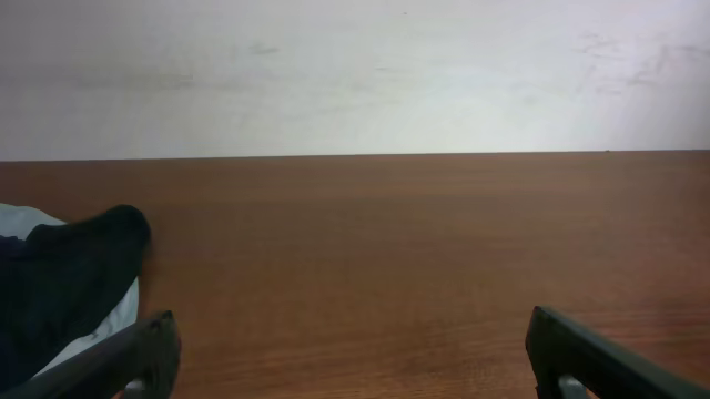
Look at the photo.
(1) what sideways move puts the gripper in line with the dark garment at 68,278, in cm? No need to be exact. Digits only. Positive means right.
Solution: -24
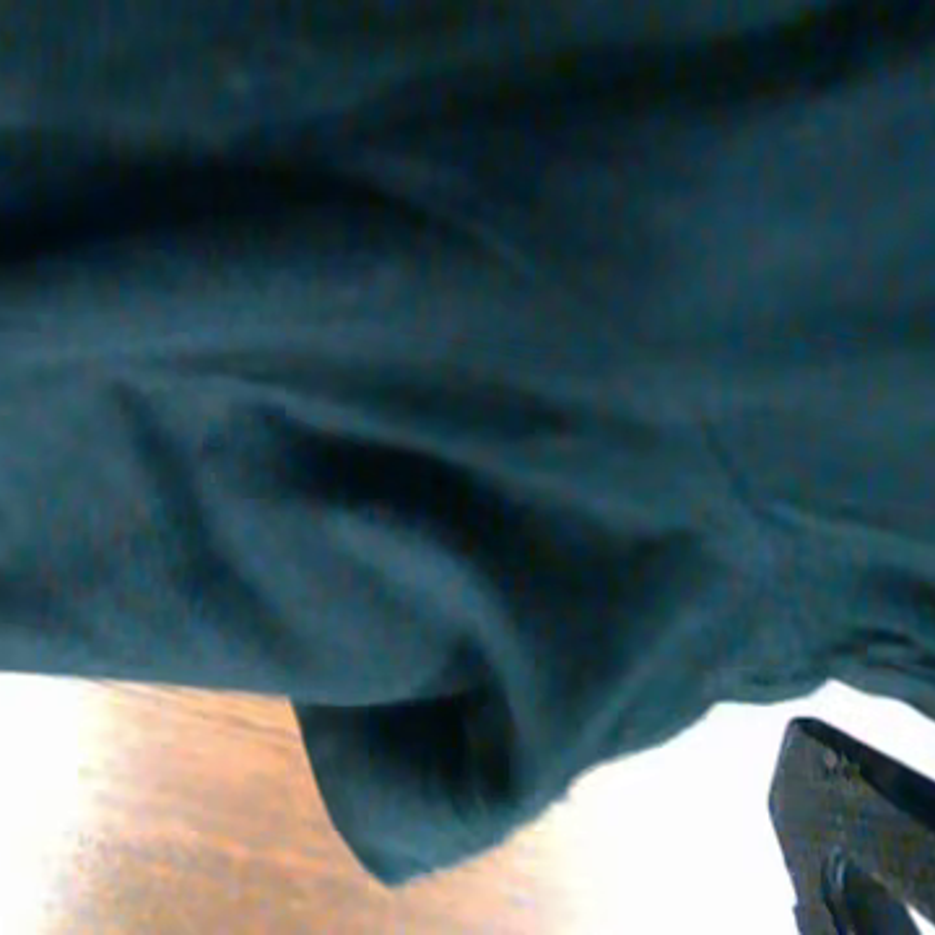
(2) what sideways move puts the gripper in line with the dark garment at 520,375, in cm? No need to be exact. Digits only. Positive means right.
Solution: 2
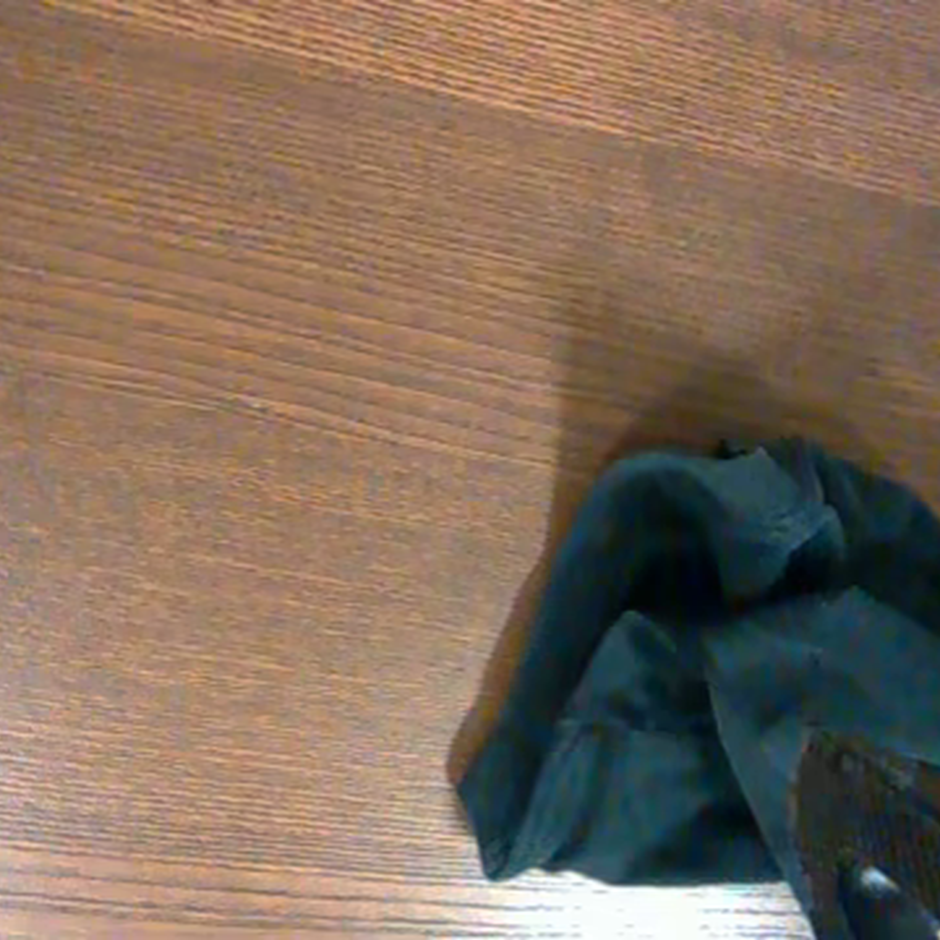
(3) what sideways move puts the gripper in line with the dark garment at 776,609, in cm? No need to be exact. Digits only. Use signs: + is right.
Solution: 12
